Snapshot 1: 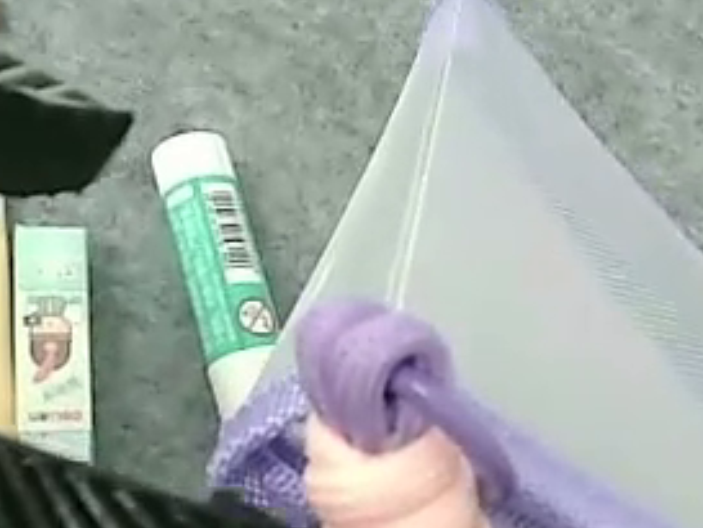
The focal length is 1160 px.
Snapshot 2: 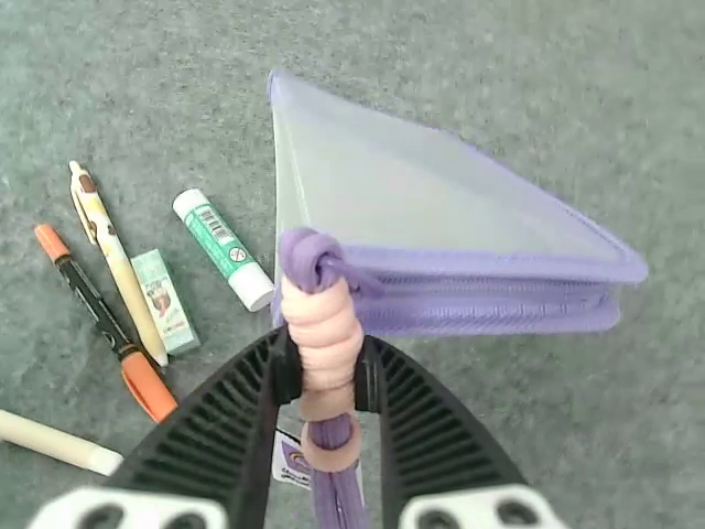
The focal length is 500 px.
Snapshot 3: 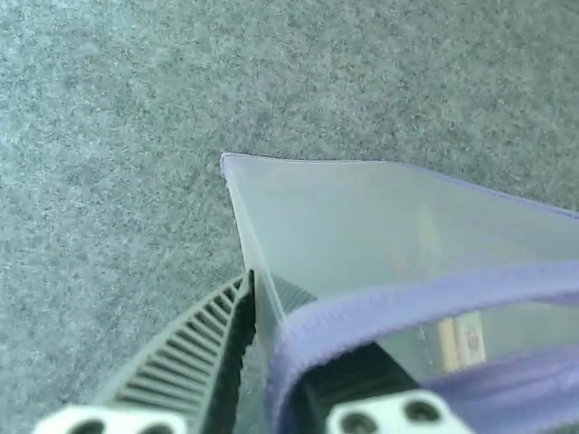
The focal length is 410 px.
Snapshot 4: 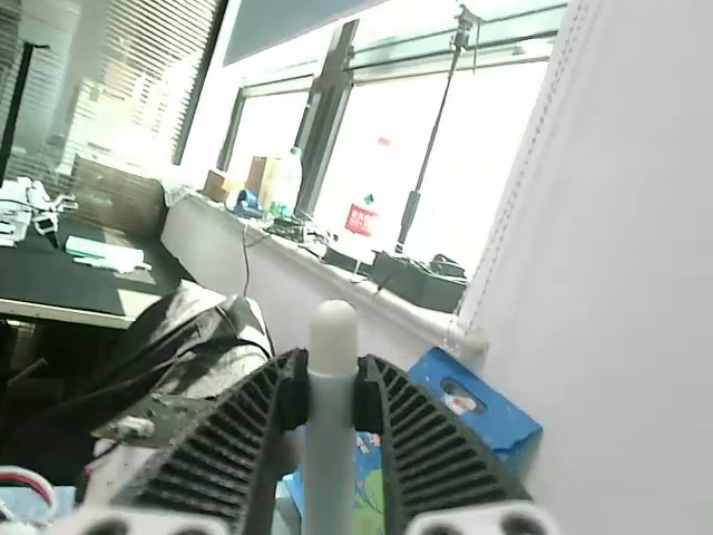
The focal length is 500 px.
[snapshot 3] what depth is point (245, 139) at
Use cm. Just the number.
28.4
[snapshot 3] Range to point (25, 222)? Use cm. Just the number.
25.2
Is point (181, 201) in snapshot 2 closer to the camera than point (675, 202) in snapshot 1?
Yes
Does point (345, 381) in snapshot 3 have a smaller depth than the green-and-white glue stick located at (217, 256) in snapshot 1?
Yes
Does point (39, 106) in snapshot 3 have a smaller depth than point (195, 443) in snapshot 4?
No
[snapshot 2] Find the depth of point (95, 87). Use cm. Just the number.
34.0
